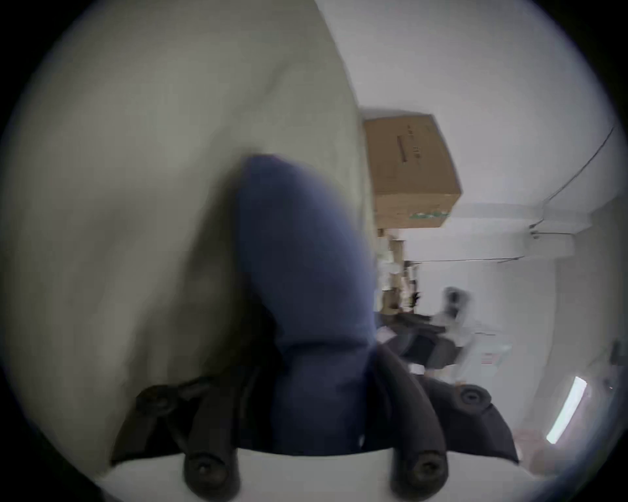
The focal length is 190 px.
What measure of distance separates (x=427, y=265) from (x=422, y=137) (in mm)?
2452

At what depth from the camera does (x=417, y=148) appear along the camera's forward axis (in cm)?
84.1

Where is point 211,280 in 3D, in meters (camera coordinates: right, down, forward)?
(-0.039, 0.011, 0.063)

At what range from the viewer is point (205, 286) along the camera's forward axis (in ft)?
0.197

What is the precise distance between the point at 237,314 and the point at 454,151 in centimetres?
173.2

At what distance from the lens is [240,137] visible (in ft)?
0.241

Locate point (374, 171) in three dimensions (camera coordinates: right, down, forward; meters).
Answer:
(0.322, -0.434, 0.908)

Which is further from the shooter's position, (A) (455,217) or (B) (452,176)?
(A) (455,217)

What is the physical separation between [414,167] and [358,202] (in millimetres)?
707

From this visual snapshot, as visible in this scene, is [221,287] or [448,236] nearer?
[221,287]

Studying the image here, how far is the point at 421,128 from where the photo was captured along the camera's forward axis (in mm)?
851

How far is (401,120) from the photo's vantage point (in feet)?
2.971

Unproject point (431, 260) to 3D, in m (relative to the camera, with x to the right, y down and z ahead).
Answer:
(1.947, 0.151, 2.705)

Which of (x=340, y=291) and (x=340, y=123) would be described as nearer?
(x=340, y=291)

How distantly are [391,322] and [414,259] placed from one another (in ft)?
9.592

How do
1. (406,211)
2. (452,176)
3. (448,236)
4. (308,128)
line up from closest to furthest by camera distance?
(308,128) < (452,176) < (406,211) < (448,236)

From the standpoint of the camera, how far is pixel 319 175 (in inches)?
6.79

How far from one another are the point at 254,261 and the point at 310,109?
17.6 cm

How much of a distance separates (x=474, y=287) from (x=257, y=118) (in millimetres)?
3636

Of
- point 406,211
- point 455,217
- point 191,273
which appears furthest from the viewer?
point 455,217

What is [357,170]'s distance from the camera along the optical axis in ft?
1.382

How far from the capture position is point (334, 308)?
6.6 cm

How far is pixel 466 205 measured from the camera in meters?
1.776
